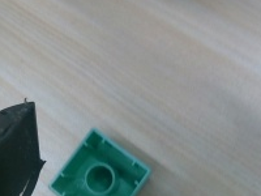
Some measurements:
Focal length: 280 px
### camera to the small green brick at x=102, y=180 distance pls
128 mm

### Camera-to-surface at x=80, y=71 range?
161 mm

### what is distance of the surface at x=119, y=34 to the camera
165 mm

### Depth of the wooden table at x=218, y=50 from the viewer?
156 mm

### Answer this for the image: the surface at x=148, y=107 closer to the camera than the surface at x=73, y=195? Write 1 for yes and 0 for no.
0

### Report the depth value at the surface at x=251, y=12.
161 mm

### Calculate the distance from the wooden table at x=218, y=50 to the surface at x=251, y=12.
31 mm

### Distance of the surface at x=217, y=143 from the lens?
142 mm

